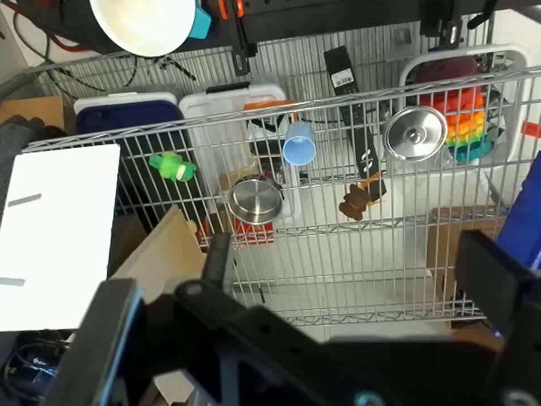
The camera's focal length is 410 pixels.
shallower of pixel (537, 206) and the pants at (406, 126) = no pants visible
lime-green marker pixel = not in view
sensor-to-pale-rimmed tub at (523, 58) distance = 102 cm
